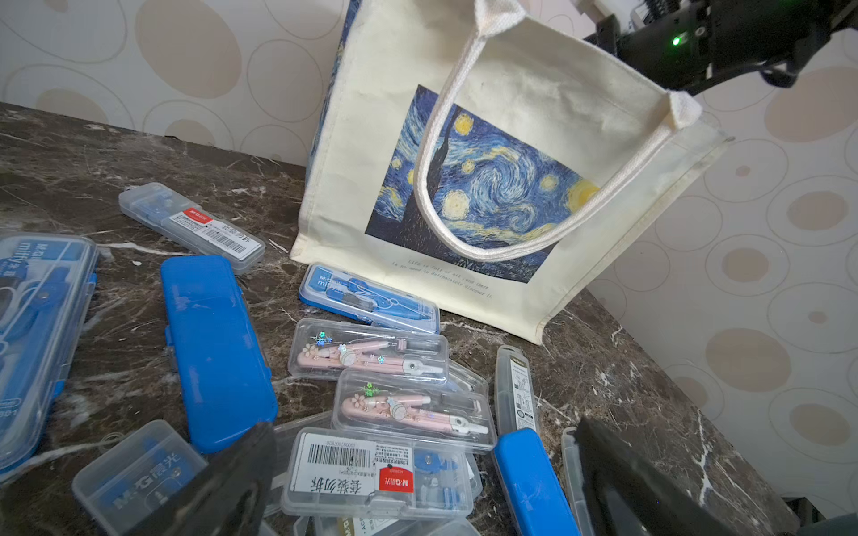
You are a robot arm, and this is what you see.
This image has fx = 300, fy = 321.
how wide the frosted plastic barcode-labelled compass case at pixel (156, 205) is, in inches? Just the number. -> 1.6
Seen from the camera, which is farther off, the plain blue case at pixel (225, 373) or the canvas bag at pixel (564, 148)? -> canvas bag
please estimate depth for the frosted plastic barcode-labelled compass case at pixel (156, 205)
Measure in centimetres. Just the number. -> 28.7
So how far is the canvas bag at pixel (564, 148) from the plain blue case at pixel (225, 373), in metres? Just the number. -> 0.326
